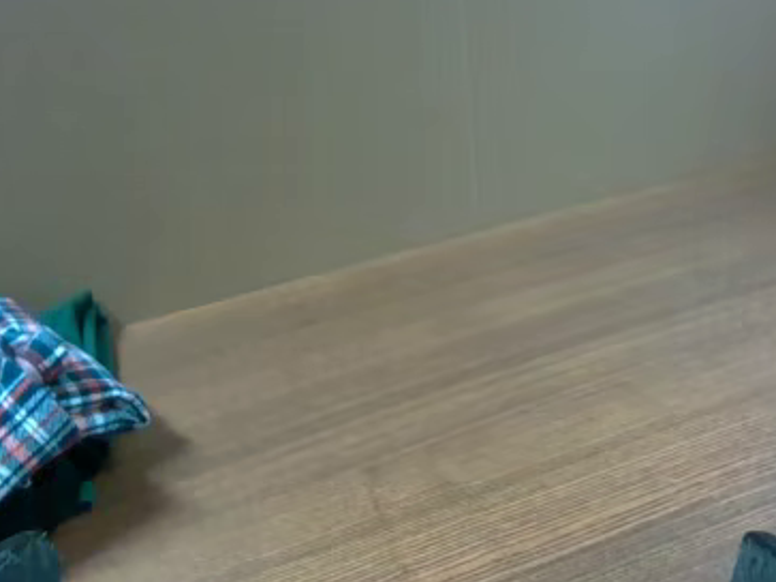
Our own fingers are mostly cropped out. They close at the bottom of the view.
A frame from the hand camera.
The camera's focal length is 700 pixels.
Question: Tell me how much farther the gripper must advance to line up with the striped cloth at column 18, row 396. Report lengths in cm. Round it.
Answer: 22 centimetres.

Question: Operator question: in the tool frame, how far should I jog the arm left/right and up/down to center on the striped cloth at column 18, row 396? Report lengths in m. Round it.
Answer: Left 0.19 metres, down 0.11 metres.

